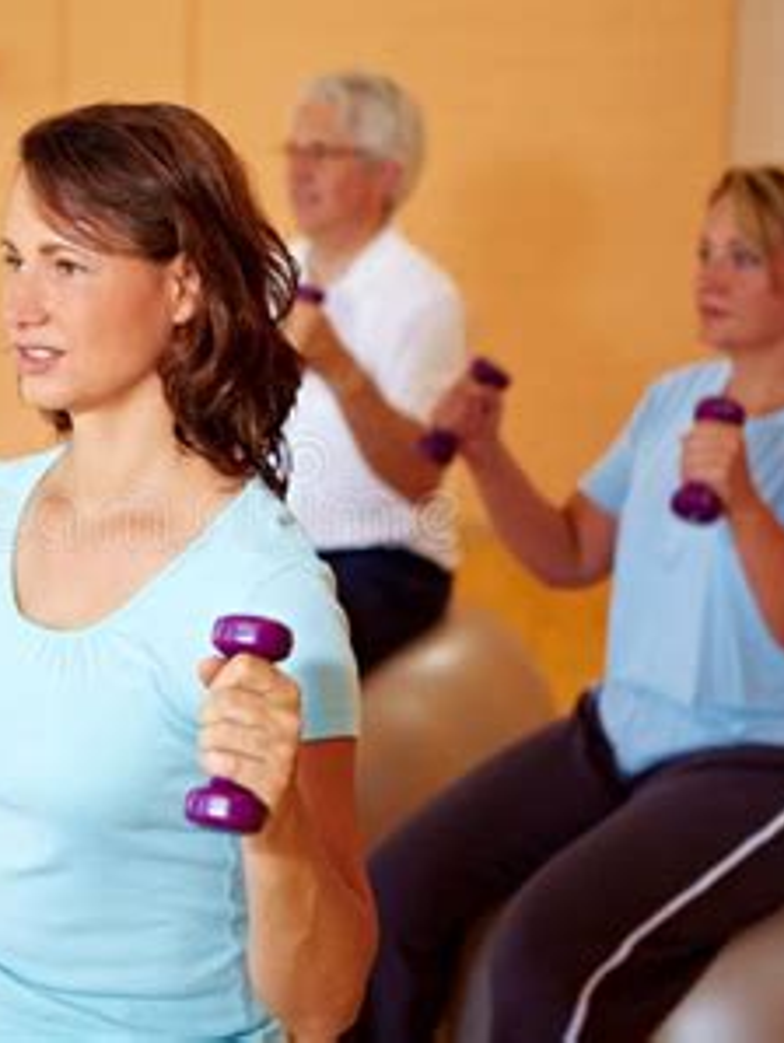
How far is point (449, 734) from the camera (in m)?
2.572
